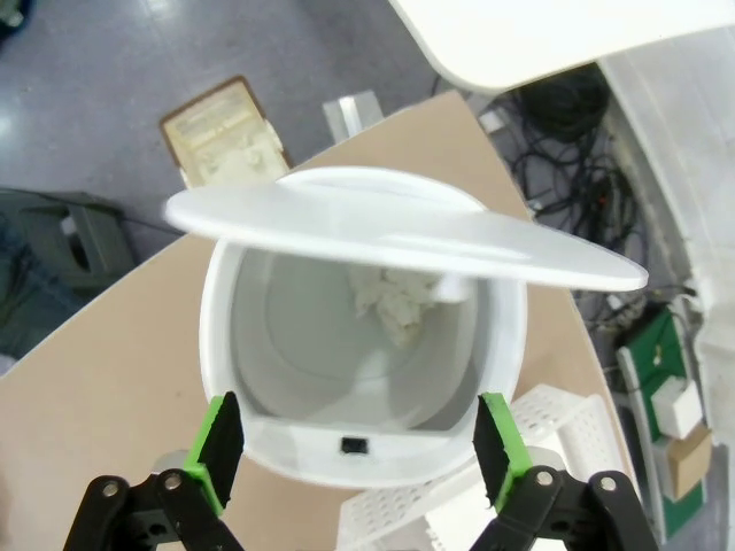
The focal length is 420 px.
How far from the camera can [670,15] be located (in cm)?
32.2

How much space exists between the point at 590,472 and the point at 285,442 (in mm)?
281

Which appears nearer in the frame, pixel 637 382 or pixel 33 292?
pixel 33 292

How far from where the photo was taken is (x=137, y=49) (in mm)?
1053

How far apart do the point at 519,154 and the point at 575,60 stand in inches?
37.61

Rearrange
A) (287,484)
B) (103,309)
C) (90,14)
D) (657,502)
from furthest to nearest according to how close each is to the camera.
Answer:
(657,502) > (90,14) > (287,484) > (103,309)

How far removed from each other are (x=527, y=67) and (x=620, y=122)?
48.79 inches

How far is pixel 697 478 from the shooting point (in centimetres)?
102.4

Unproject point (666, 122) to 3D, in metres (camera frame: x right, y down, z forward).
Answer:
(0.967, -0.537, 1.034)

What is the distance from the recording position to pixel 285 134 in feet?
3.727

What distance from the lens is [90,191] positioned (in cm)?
106.5

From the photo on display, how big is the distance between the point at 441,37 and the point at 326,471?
0.320 meters

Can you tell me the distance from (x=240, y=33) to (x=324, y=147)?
1.572 feet

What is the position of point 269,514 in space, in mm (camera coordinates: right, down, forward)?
(-81, 186, 300)

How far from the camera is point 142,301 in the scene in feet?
0.910

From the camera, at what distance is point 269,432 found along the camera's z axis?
165mm

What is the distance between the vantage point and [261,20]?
1097 mm

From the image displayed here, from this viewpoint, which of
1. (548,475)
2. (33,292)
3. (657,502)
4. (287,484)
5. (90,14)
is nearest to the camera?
(548,475)

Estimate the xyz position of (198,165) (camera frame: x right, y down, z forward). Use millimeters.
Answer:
(-445, -317, 998)

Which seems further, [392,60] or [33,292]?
[392,60]

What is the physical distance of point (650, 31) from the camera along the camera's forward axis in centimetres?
31.8

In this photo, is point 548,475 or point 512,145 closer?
point 548,475

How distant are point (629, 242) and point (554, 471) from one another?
147.8cm
